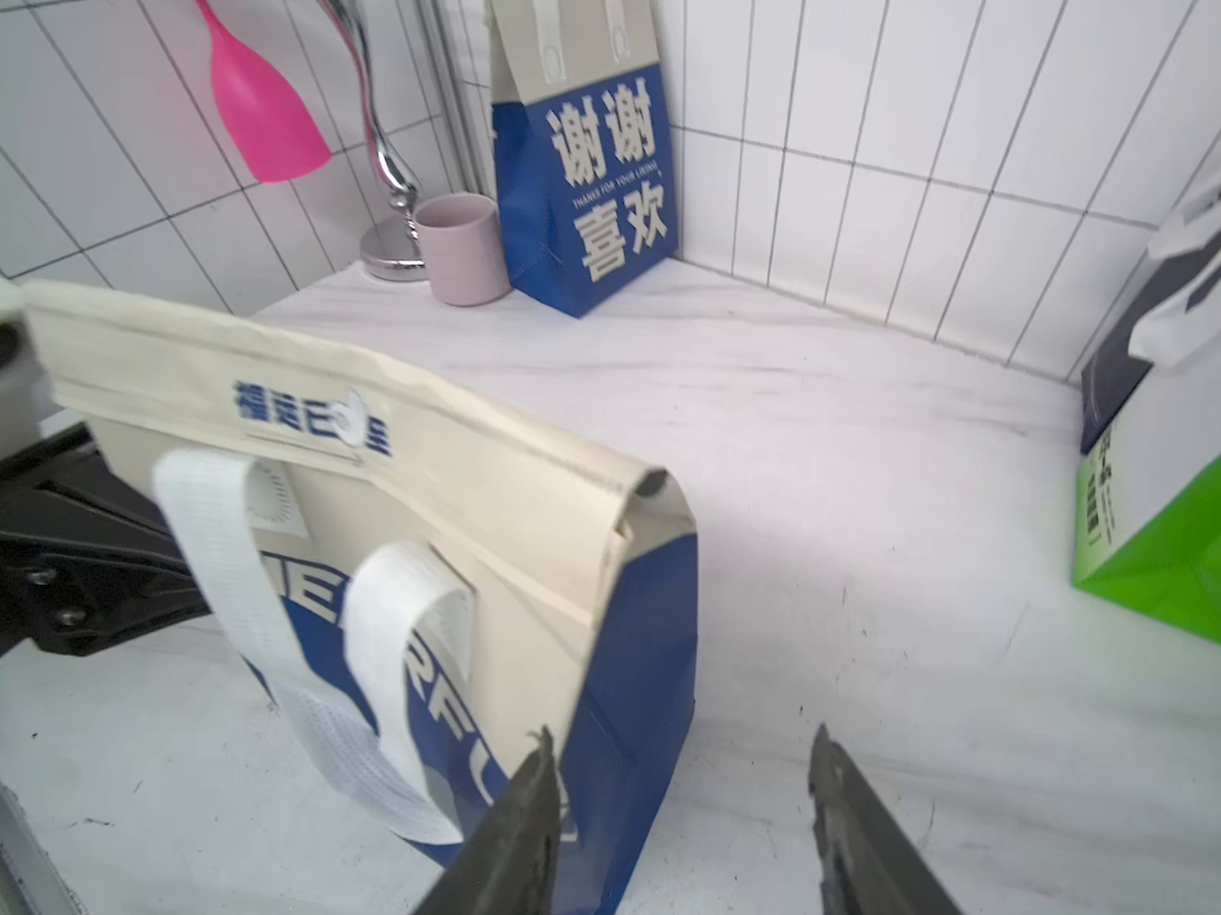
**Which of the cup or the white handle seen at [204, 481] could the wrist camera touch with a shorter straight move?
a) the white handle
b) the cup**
a

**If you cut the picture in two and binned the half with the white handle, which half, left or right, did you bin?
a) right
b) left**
b

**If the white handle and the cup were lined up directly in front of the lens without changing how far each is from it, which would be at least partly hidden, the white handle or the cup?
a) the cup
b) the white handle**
a

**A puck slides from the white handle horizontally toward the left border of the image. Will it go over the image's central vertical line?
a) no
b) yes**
a

